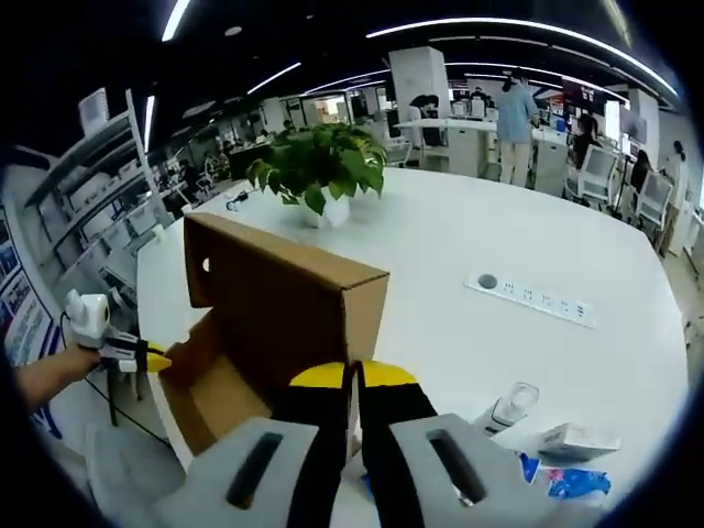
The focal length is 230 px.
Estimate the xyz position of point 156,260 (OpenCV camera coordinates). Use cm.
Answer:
(-91.3, -0.1, 79.4)

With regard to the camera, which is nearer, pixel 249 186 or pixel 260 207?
pixel 260 207

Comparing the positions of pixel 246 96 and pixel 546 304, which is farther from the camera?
pixel 246 96

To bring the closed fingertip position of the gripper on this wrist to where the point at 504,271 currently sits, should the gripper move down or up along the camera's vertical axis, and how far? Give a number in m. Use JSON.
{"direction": "up", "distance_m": 0.034}

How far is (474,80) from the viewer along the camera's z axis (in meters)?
3.904

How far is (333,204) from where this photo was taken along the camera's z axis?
62.4 cm

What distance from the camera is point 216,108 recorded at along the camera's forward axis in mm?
4251

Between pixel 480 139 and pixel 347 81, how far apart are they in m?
4.348

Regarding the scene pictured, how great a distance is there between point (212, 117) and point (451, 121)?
556.0 cm

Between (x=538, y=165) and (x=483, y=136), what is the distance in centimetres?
84.7

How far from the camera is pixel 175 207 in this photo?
3.897 m

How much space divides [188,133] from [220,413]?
6593 mm

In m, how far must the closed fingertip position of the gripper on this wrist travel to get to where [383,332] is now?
0.233

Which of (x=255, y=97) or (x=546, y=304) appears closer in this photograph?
(x=546, y=304)

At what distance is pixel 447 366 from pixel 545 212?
60.1 cm

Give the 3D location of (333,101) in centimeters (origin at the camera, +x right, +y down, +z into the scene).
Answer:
(-50.7, -417.4, 507.0)

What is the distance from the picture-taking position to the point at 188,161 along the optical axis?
176.27 inches

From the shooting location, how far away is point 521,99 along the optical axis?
1388 mm

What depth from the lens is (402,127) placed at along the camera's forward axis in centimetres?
311.7

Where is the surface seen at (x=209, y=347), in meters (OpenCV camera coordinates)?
(-0.249, 0.151, 0.327)

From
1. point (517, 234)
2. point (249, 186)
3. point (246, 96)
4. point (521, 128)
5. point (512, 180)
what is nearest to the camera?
point (517, 234)

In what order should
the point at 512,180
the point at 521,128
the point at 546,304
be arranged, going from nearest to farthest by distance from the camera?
1. the point at 546,304
2. the point at 521,128
3. the point at 512,180

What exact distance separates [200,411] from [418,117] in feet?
17.893

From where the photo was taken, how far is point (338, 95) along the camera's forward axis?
4.997m

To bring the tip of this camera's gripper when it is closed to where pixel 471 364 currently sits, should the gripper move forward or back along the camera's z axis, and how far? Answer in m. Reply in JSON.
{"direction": "forward", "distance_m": 0.145}

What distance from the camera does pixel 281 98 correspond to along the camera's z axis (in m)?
4.966

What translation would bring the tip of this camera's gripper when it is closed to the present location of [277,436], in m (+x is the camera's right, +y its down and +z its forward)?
(-0.034, -0.003, -0.076)
